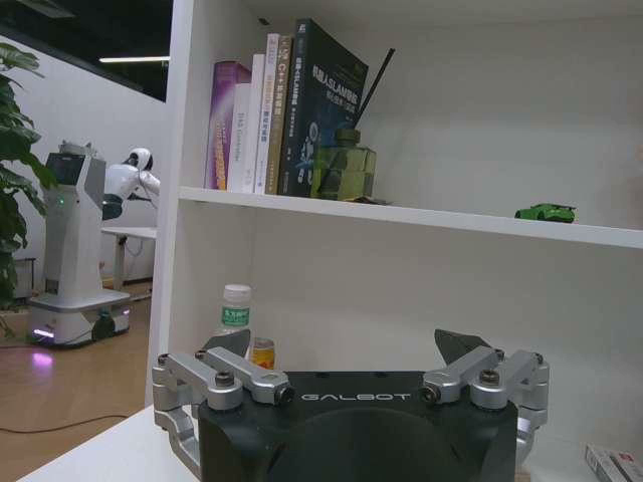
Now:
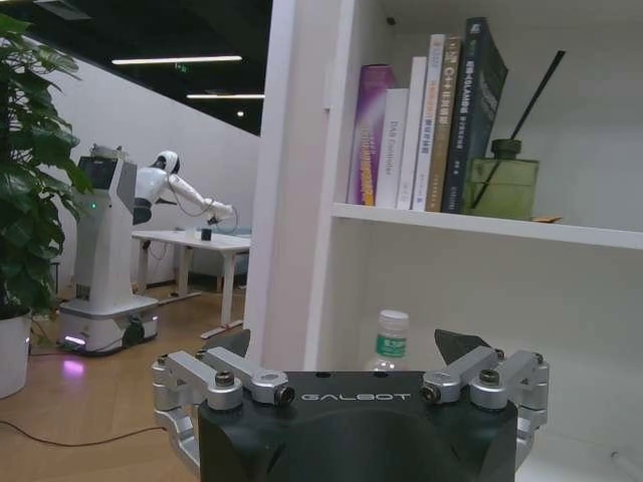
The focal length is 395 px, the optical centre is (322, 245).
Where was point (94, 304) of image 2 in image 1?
[63, 298]
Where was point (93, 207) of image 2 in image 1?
[62, 202]
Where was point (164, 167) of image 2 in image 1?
[136, 164]
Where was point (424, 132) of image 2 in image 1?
[263, 122]
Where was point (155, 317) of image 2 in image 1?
[126, 312]
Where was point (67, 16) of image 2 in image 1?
[52, 14]
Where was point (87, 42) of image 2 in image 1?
[73, 41]
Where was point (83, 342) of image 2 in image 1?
[52, 336]
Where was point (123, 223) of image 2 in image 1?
[91, 218]
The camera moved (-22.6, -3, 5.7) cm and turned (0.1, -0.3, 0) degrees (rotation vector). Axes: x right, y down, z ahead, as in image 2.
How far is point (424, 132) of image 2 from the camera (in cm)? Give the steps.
Match in image 1: (263, 122)
Lens distortion: small
Without the rotation = (263, 122) rotated by (-0.1, 0.3, 0) degrees = (265, 123)
Shift in x = 265 - 424 = -159 px
Pixels from centre = 265 - 322 = -57 px
Depth = (focal length × move right - pixels from centre × move ahead) / shift = (395 × (-22.6) - (-57) × 5.7) / (-159) = (-8927 - (-324.9)) / (-159) = -8602.1 / (-159) = 54.1 cm
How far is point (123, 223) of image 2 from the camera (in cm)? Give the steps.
Match in image 1: (91, 218)
Lens distortion: small
Without the rotation = (91, 218) rotated by (-0.1, 0.3, 0) degrees = (94, 219)
Shift in x = 94 - 123 = -29 px
Pixels from centre = 94 - 322 = -228 px
Depth = (focal length × move right - pixels from centre × move ahead) / shift = (395 × (-22.6) - (-228) × 5.7) / (-29) = (-8927 - (-1299.6)) / (-29) = -7627.4 / (-29) = 263.0 cm
